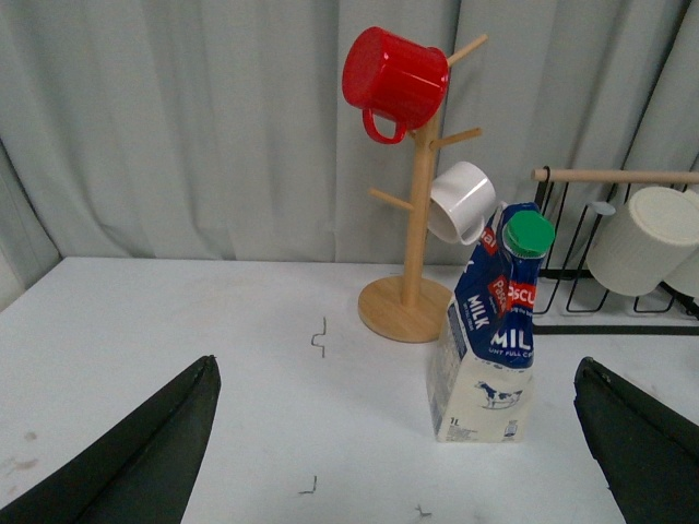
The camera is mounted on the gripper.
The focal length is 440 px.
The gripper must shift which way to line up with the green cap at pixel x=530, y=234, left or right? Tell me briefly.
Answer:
I'd say right.
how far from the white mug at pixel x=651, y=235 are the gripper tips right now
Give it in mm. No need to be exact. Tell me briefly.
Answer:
Around 418 mm to the white mug at pixel x=651, y=235.
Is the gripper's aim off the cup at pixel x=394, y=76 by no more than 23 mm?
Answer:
no
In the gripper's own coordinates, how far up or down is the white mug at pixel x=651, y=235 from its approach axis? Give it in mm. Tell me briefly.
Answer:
Go 108 mm down.
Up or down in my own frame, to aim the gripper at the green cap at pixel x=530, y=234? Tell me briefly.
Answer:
Move down.
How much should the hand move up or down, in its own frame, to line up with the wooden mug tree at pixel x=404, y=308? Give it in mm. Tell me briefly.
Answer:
Go 234 mm down.
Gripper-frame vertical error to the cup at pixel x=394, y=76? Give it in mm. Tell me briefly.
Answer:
It's 28 mm up.
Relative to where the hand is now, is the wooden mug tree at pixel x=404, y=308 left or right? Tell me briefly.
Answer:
Pretty sure it's right.
